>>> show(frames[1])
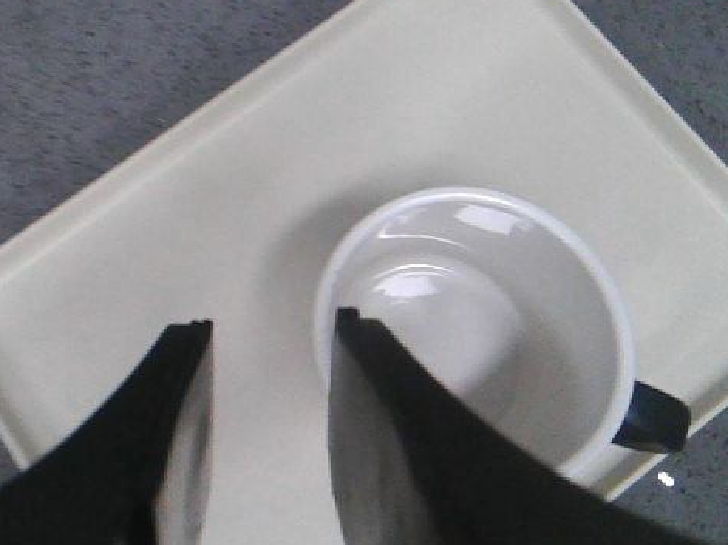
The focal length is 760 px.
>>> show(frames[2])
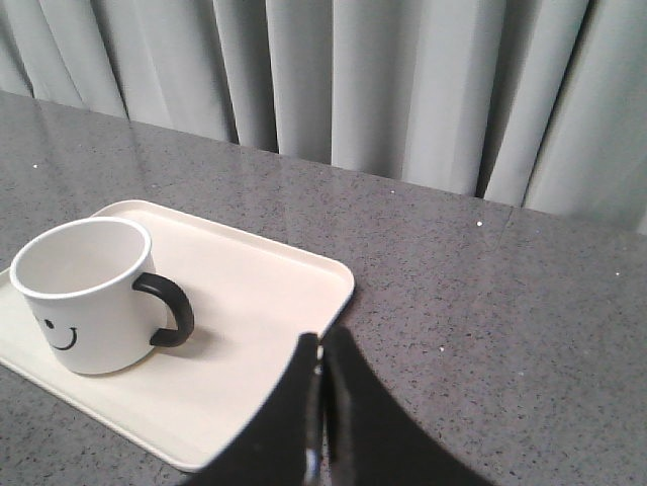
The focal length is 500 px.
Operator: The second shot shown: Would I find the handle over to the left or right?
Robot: left
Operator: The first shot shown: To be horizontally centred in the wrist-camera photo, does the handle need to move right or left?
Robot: left
